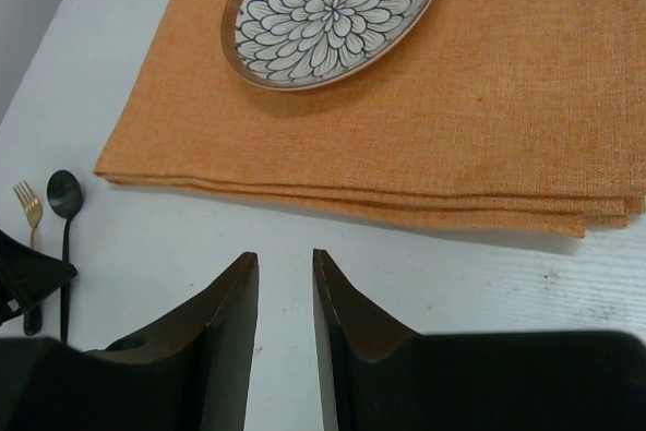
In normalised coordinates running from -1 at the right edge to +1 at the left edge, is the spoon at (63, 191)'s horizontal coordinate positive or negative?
Positive
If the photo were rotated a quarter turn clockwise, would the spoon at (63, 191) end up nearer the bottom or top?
Top
